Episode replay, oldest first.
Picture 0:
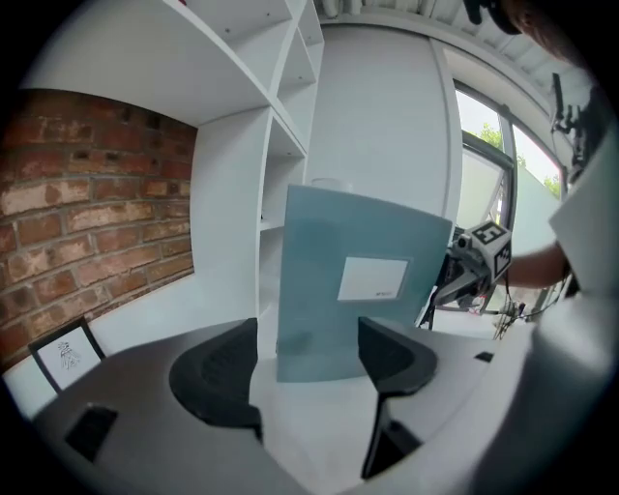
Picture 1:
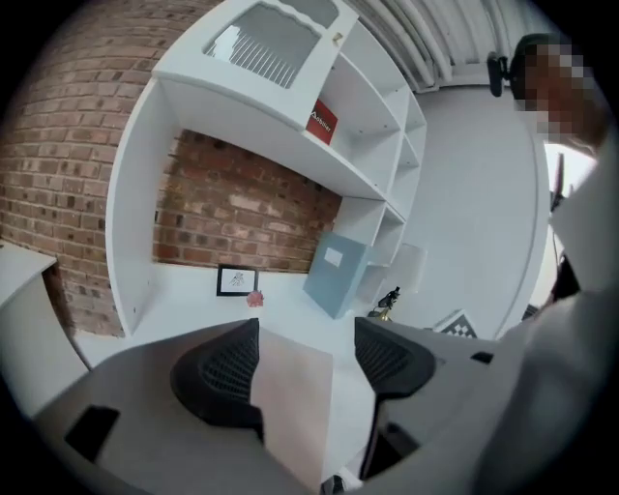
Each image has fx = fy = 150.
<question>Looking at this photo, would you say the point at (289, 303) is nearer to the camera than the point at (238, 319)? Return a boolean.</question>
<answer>False</answer>
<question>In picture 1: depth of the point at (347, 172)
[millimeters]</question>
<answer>390</answer>
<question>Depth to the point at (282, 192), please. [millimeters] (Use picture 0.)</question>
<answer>525</answer>
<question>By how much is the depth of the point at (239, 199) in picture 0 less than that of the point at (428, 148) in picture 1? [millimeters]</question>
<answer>551</answer>
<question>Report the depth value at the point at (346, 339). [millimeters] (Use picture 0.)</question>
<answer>189</answer>
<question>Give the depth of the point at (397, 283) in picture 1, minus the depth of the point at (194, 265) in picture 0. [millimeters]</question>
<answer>145</answer>
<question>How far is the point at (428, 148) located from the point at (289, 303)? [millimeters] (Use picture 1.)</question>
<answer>1467</answer>
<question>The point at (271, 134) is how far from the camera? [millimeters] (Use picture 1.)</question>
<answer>288</answer>
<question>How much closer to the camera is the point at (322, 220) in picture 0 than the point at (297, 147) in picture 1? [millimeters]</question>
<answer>187</answer>
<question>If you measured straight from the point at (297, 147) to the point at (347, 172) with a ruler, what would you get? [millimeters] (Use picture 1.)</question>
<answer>159</answer>
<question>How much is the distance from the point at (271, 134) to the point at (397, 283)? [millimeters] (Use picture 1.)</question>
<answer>638</answer>
